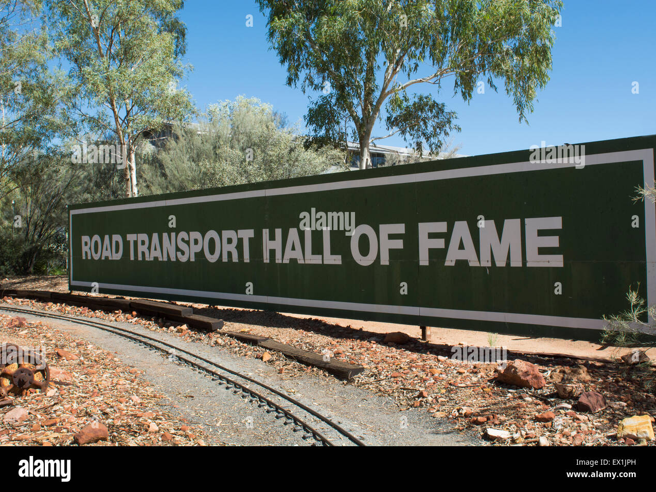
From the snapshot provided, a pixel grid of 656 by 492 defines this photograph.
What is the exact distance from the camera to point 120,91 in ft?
77.8

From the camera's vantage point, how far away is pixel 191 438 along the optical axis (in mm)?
4798

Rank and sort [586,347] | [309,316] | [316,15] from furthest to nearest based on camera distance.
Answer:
[316,15] → [309,316] → [586,347]

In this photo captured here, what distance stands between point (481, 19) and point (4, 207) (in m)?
26.7

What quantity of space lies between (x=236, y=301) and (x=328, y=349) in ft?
13.9

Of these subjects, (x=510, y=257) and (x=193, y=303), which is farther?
(x=193, y=303)

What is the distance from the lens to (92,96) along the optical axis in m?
24.1

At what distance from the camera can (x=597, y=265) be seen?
7.23m

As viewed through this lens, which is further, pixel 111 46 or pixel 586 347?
pixel 111 46

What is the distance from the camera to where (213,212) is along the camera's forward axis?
12.6 meters

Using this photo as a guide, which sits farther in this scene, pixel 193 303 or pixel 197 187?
pixel 197 187

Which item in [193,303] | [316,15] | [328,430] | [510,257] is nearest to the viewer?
[328,430]

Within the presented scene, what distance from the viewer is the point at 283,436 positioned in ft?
16.4

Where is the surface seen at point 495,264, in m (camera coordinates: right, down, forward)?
(2.79, 0.31, 8.08)

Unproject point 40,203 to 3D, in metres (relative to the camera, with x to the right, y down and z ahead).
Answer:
(-15.75, -2.33, 26.57)

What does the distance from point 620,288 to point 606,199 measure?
1.32 metres

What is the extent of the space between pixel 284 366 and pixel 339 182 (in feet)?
13.4

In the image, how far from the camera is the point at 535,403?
222 inches

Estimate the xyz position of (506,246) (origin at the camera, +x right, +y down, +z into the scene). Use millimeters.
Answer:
(2931, 5, 7966)

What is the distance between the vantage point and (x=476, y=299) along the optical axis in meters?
8.27

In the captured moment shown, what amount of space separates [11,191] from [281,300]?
21666 mm

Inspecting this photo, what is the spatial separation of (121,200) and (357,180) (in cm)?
913

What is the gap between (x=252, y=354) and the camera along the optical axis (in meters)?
8.56
